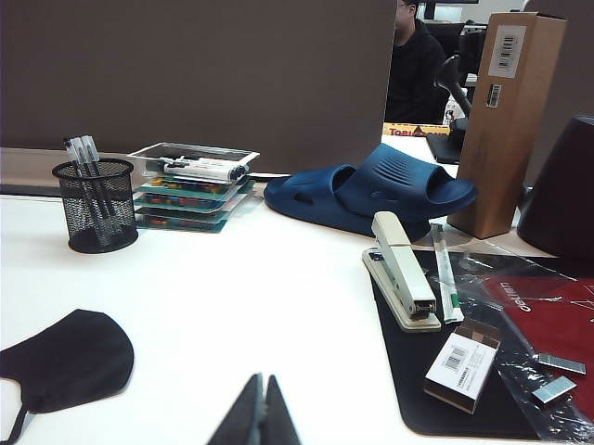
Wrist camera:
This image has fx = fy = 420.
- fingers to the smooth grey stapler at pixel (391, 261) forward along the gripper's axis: 30.3 centimeters.
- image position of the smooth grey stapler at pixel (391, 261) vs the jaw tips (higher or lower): Higher.
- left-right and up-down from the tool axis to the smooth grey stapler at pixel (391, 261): Right: 9.8 centimeters; down: 19.2 centimeters.
